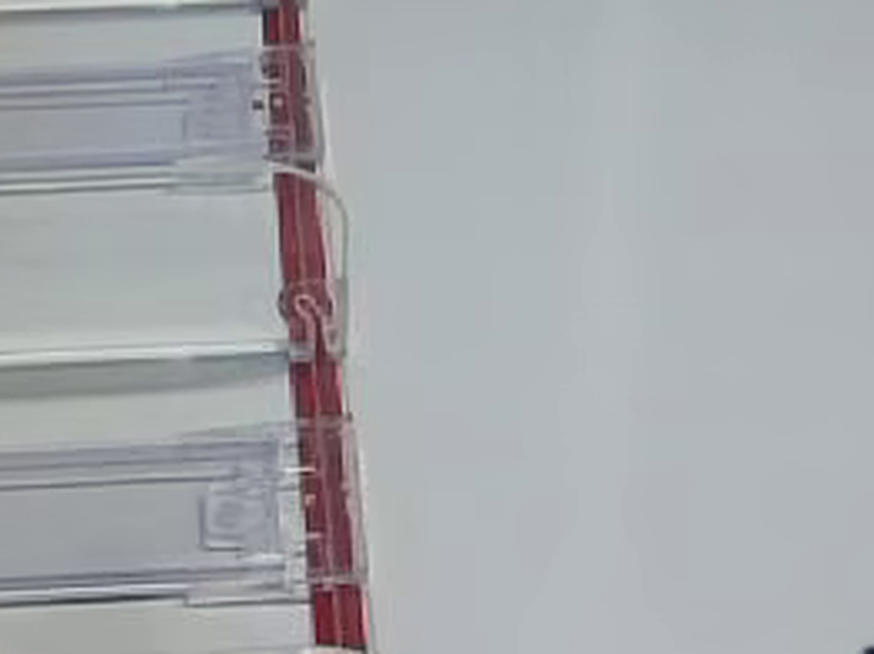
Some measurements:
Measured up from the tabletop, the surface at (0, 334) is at 0 mm.
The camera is 283 mm above the tabletop.
